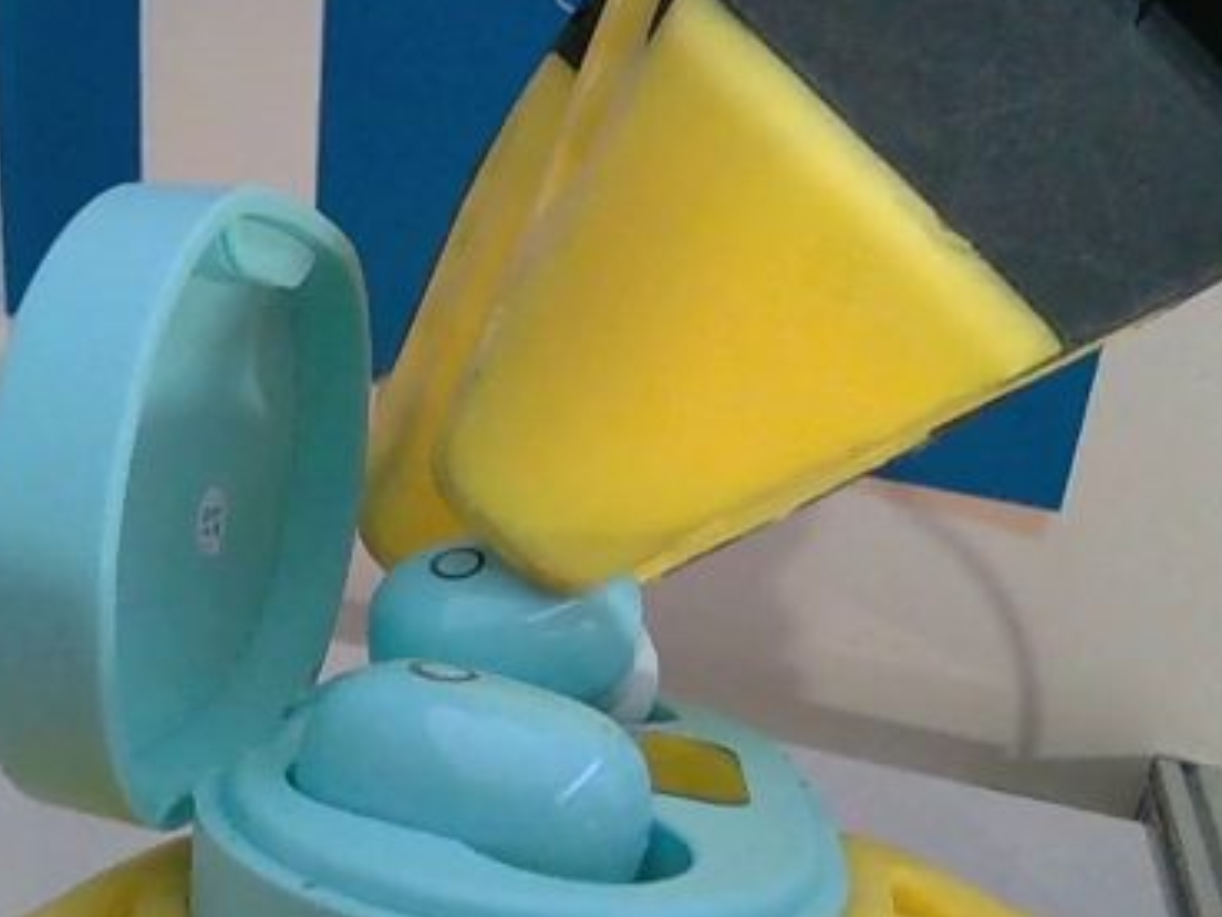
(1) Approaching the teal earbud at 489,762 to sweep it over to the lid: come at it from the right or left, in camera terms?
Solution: right
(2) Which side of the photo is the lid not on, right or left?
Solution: right
